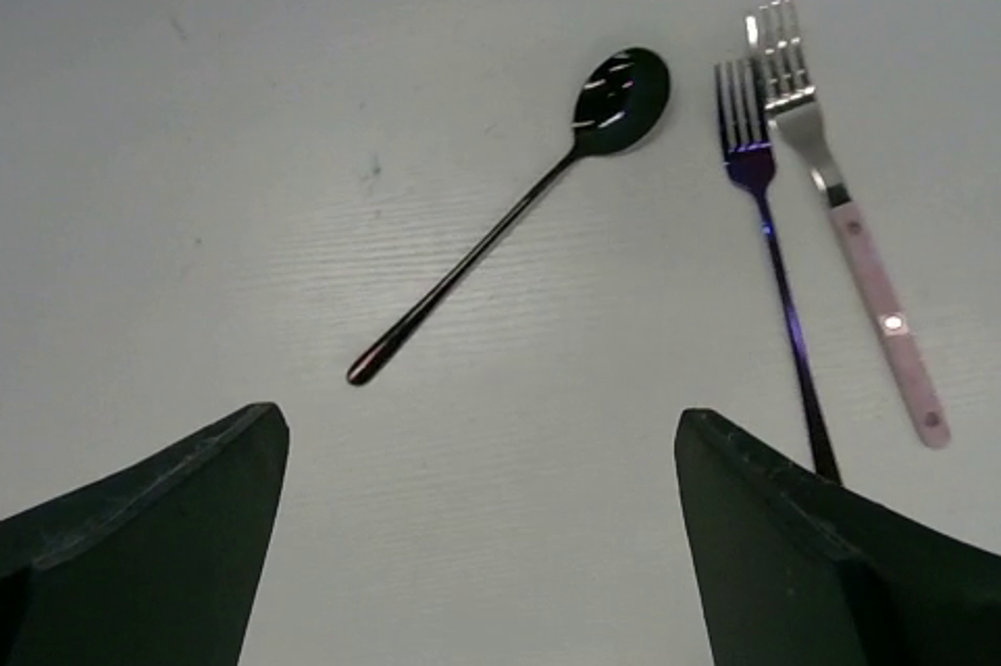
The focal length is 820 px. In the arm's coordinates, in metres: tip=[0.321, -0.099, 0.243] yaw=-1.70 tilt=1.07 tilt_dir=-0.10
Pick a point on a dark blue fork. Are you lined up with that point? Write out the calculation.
Dark blue fork: at (750, 167)
Going straight down, the gripper lands at: (526, 459)
Gap right in the picture ≈ 0.106 m
Gap up in the picture ≈ 0.135 m
Picture right, in the arm's axes = (cos(yaw), sin(yaw)) = (cos(-1.70), sin(-1.70)) = (-0.129, -0.992)
Picture up, in the arm's axes = (-sin(yaw), cos(yaw)) = (0.992, -0.129)
Move = gap right · picture right + gap up · picture up = 0.106 · (-0.129, -0.992) + 0.135 · (0.992, -0.129) = (0.120, -0.123) m
New position = tip + move = (0.321, -0.099) + (0.120, -0.123) = (0.441, -0.222) m
Distance to move = √(0.120² + (-0.123)²) = 0.172 m
Lined up (within 0.02 m)? 0.172 ≥ 0.02, so no
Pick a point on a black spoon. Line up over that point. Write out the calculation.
Black spoon: at (506, 215)
Going straight down, the gripper lands at: (526, 459)
Gap right in the picture ≈ -0.009 m
Gap up in the picture ≈ 0.114 m
Picture right, in the arm's axes = (cos(yaw), sin(yaw)) = (cos(-1.70), sin(-1.70)) = (-0.129, -0.992)
Picture up, in the arm's axes = (-sin(yaw), cos(yaw)) = (0.992, -0.129)
Move = gap right · picture right + gap up · picture up = -0.009 · (-0.129, -0.992) + 0.114 · (0.992, -0.129) = (0.114, -0.006) m
New position = tip + move = (0.321, -0.099) + (0.114, -0.006) = (0.435, -0.105) m
Distance to move = √(0.114² + (-0.006)²) = 0.114 m
Lined up before moving (within 0.02 m)? 0.114 ≥ 0.02, so no
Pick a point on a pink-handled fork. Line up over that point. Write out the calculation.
Pink-handled fork: at (862, 267)
Going straight down, the gripper lands at: (526, 459)
Gap right in the picture ≈ 0.152 m
Gap up in the picture ≈ 0.085 m
Picture right, in the arm's axes = (cos(yaw), sin(yaw)) = (cos(-1.70), sin(-1.70)) = (-0.129, -0.992)
Picture up, in the arm's axes = (-sin(yaw), cos(yaw)) = (0.992, -0.129)
Move = gap right · picture right + gap up · picture up = 0.152 · (-0.129, -0.992) + 0.085 · (0.992, -0.129) = (0.065, -0.162) m
New position = tip + move = (0.321, -0.099) + (0.065, -0.162) = (0.386, -0.261) m
Distance to move = √(0.065² + (-0.162)²) = 0.175 m
Lined up before moving (within 0.02 m)? 0.175 ≥ 0.02, so no
